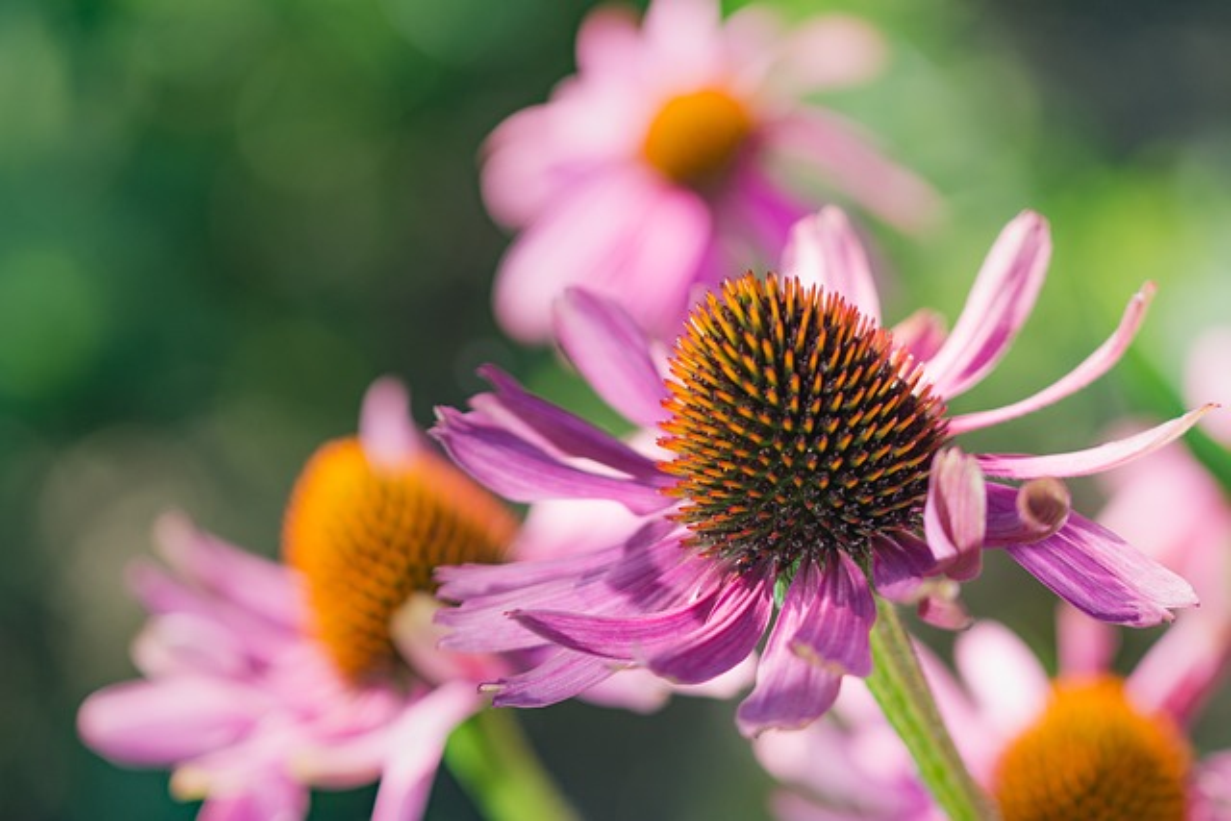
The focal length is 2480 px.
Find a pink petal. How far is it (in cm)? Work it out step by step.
Position in the image: (531, 468)
Edge pixels: (433, 433), (668, 504)
Size in the image = √((668 - 433)² + (504 - 433)²) = 245 px
Actual size ≈ 2.6 cm
Distance from the camera = focal length · actual size / size in the image = 2480 · 2.6 / 245 = 26.3 cm
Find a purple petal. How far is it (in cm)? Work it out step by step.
Position in the image: (1089, 454)
Edge pixels: (989, 475), (1214, 406)
Size in the image = √((1214 - 989)² + (475 - 406)²) = 235 px
Actual size ≈ 2.2 cm
Distance from the camera = focal length · actual size / size in the image = 2480 · 2.2 / 235 = 23.2 cm
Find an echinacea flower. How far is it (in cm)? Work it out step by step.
Position in the image: (787, 481)
Edge pixels: (441, 573), (1197, 412)
Size in the image = √((1197 - 441)² + (573 - 412)²) = 773 px
Actual size ≈ 8.0 cm
Distance from the camera = focal length · actual size / size in the image = 2480 · 8.0 / 773 = 25.7 cm
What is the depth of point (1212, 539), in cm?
32.3
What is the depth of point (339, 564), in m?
0.36
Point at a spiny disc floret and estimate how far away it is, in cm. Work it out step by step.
Position in the image: (795, 423)
Edge pixels: (722, 289), (864, 554)
Size in the image = √((864 - 722)² + (554 - 289)²) = 301 px
Actual size ≈ 3.2 cm
Distance from the camera = focal length · actual size / size in the image = 2480 · 3.2 / 301 = 26.4 cm
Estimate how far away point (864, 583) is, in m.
0.24
